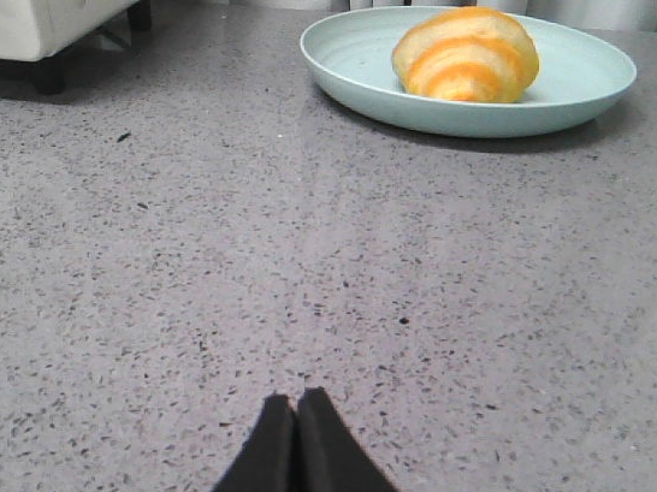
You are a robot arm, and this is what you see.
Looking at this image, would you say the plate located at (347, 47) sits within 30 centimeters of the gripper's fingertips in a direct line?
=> no
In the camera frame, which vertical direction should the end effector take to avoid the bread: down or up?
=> down
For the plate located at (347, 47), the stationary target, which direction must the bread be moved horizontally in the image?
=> left
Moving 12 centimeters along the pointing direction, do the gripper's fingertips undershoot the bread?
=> yes
